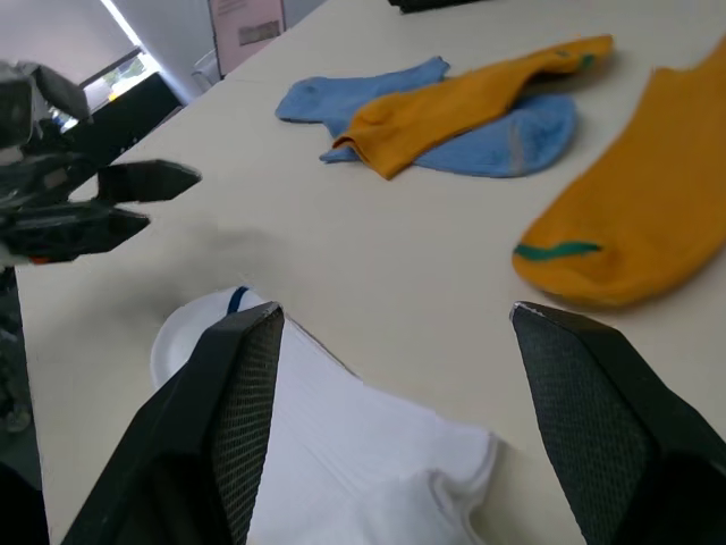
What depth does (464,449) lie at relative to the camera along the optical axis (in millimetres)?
172

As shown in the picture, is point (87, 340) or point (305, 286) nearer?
point (305, 286)

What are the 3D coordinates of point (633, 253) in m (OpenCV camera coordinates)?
(0.123, -0.008, 0.197)

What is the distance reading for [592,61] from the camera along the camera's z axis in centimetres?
29.0

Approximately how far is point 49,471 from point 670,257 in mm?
352

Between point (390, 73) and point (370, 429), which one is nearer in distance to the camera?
point (370, 429)

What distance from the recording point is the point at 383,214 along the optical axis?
0.299 m

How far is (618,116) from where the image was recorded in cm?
27.1

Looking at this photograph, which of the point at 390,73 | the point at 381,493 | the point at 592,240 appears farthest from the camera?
the point at 390,73

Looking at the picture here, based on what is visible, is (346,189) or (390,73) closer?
(346,189)

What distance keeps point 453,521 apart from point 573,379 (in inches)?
4.28

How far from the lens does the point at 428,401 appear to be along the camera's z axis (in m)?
0.195

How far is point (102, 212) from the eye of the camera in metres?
0.234

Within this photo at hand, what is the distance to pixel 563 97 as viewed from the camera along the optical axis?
0.947ft

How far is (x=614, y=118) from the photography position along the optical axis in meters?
0.271

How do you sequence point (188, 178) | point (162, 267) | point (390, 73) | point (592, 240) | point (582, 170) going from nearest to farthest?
point (592, 240) → point (582, 170) → point (188, 178) → point (162, 267) → point (390, 73)

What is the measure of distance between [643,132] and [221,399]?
0.274 metres

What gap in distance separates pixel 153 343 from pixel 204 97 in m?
0.511

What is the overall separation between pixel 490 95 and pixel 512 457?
0.251 metres

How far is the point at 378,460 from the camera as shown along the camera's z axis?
18.3 centimetres

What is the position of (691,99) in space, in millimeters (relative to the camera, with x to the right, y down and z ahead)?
(187, -97, 246)

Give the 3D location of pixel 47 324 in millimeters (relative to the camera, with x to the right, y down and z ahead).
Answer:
(-278, 47, 387)

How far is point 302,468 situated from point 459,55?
0.385 meters
